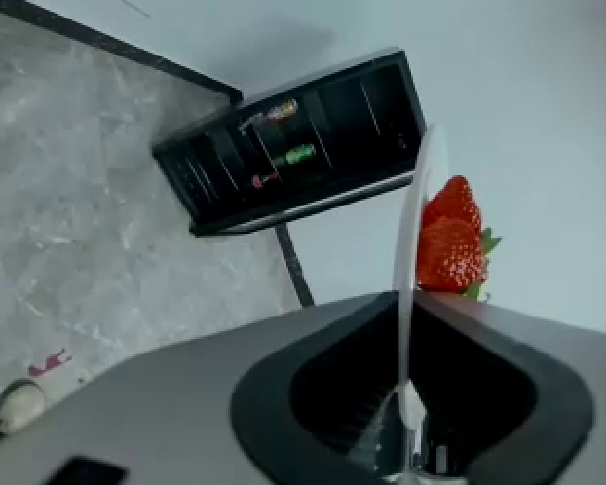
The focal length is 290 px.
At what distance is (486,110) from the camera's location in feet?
4.288

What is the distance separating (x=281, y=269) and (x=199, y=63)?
4.182ft

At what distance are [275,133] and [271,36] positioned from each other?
1.531 ft

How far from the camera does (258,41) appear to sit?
1.201 meters

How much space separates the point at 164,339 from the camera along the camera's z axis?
1152 mm

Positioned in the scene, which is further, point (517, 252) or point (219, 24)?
point (517, 252)

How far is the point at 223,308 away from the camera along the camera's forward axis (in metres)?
1.465

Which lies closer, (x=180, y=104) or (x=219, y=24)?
(x=219, y=24)

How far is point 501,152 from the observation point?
1.348 m

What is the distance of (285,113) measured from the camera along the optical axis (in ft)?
3.825

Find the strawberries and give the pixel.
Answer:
(451, 236)

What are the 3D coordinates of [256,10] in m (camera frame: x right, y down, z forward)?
(-0.247, -0.865, 0.953)

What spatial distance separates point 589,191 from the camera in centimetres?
121.4

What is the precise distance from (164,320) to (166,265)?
20.5 centimetres

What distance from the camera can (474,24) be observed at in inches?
45.89

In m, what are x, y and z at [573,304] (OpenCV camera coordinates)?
(1.671, 0.546, 1.443)

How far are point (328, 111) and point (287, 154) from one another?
0.833 feet
